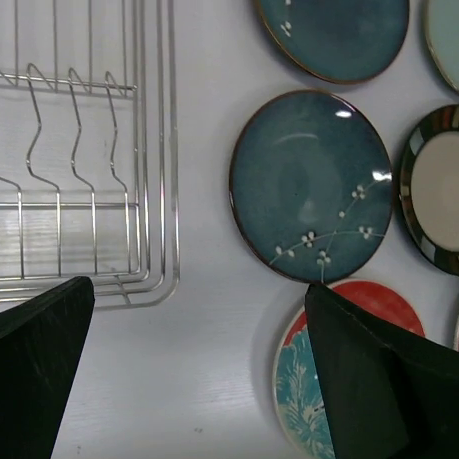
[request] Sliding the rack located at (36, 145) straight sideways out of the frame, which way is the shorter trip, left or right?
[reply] left
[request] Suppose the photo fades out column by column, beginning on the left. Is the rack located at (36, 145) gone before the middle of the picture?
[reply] yes
